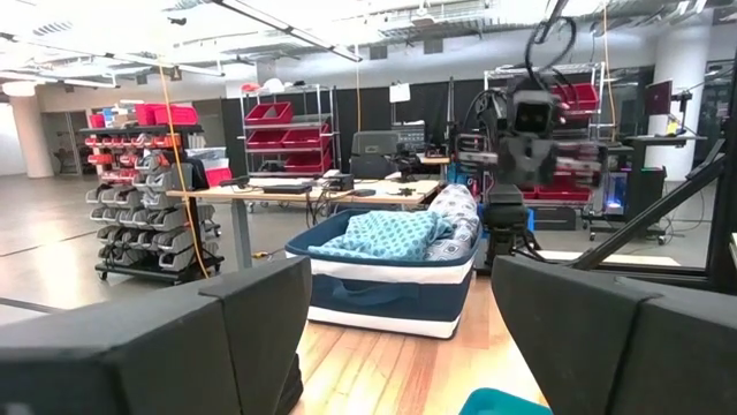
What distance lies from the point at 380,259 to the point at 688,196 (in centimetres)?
54.6

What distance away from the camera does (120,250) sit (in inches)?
112.96

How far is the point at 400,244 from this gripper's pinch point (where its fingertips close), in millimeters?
438

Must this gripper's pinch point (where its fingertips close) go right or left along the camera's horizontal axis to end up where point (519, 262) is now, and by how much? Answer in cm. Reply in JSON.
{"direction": "right", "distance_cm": 2.7}

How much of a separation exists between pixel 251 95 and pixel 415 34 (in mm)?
2298

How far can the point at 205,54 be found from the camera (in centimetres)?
517.9

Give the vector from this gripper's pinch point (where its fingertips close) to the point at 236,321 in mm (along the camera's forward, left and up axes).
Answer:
(-44, 34, 0)

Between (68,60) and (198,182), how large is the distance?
4.228m

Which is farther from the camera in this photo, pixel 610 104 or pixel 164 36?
pixel 164 36

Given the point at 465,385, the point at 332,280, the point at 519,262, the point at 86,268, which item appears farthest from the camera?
the point at 86,268

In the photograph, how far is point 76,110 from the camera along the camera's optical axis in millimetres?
5109

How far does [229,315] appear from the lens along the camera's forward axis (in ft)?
0.212

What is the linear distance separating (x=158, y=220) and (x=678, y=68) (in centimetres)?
531.4

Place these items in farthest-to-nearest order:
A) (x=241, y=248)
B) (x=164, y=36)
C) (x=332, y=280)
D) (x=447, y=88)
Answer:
(x=164, y=36) → (x=447, y=88) → (x=241, y=248) → (x=332, y=280)

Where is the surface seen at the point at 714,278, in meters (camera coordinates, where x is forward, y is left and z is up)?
(0.636, -0.591, -0.116)

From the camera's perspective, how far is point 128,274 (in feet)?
9.482

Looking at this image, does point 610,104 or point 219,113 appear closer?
point 610,104

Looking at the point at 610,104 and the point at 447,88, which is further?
the point at 447,88

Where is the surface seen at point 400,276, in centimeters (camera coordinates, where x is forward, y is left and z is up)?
(48.3, -3.7, -8.4)

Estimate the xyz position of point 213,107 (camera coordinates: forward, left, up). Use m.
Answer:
(5.223, 2.223, 1.448)

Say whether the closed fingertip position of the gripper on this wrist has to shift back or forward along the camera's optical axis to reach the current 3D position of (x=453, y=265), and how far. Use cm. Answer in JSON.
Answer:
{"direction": "forward", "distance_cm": 36.3}

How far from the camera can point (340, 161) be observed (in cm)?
475.0

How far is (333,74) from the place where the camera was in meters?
5.068

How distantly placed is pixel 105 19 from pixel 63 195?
2449mm

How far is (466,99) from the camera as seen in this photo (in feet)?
13.981

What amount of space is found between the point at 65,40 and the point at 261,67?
2288mm

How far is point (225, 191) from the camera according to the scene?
2.381 m
